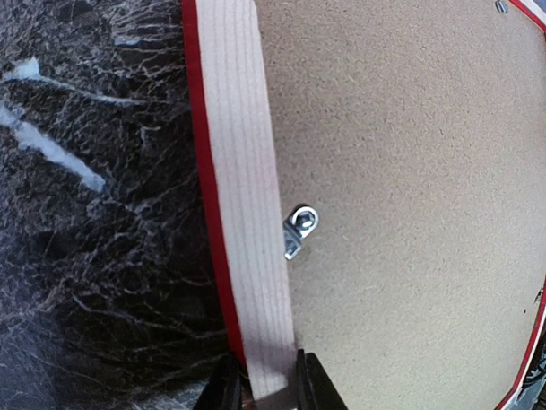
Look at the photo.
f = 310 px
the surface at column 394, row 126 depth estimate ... 102 mm
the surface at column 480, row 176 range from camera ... 130 mm
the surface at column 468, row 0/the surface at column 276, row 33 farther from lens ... The surface at column 468, row 0
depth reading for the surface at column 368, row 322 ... 110 mm
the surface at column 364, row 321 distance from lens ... 109 mm
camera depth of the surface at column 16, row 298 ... 66 mm
